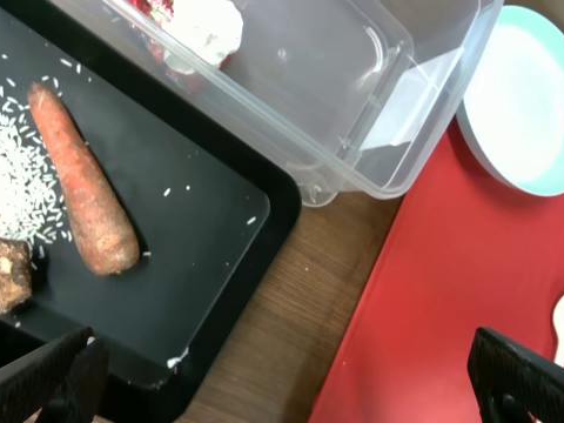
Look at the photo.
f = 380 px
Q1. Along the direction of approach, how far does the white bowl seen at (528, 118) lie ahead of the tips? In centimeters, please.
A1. 32.0 cm

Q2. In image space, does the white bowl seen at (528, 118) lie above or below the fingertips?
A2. above

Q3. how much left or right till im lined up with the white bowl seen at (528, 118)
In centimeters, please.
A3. right by 24.7 cm

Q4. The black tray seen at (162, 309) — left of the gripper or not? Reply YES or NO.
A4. YES

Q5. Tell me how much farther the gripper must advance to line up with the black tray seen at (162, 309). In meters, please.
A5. 0.142 m

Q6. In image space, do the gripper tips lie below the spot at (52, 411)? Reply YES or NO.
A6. NO

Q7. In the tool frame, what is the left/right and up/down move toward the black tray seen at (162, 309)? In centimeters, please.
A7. left by 8.8 cm; down by 10.9 cm

